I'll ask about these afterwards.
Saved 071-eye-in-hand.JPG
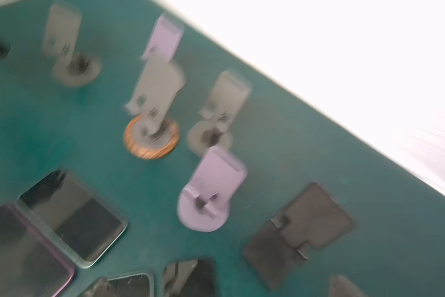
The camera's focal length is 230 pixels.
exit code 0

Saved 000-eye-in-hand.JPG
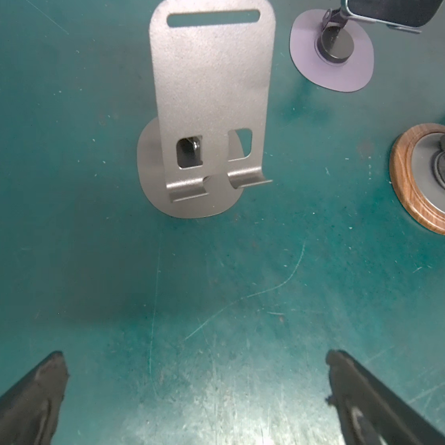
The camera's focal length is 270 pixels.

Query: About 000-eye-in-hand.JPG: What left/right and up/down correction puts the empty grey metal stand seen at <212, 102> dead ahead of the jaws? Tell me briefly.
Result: Approximately 0.9 centimetres to the right and 7.7 centimetres up.
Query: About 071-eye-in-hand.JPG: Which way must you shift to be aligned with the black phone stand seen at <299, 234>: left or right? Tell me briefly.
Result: From what I can see, right.
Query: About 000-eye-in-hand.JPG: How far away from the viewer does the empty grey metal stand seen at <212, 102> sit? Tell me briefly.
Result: The depth is 13.1 centimetres.
